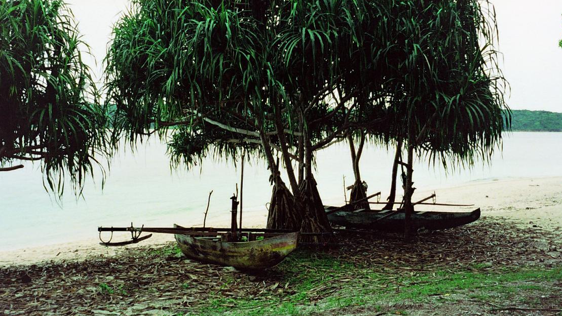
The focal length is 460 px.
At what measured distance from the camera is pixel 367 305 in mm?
3350

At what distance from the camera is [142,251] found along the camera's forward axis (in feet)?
21.3

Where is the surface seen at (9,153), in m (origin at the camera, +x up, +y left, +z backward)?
(0.05, 2.67, -4.52)

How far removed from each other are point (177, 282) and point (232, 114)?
2.03 m

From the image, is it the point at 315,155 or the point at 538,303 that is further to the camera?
the point at 315,155

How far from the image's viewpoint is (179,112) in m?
4.89

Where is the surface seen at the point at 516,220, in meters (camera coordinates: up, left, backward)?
(-1.08, -4.11, -8.04)

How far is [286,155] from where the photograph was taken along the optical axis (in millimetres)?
5633

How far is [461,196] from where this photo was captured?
1552 cm

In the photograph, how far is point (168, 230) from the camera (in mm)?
5051

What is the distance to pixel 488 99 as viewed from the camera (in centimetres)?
499

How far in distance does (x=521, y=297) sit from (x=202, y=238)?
3.32 m

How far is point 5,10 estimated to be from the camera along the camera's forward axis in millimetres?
4031

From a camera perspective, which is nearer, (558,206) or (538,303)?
(538,303)

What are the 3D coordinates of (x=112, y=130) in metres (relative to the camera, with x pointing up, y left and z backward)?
(0.33, 2.03, -5.53)

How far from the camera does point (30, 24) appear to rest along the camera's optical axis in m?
4.26

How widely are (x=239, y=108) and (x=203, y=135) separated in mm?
1548

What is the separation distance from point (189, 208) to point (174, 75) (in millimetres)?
12801

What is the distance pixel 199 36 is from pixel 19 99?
1778mm

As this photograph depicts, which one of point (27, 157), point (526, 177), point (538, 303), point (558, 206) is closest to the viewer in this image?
point (538, 303)

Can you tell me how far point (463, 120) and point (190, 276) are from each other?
3378mm

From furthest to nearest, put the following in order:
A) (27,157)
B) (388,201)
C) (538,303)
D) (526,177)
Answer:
1. (526,177)
2. (388,201)
3. (27,157)
4. (538,303)
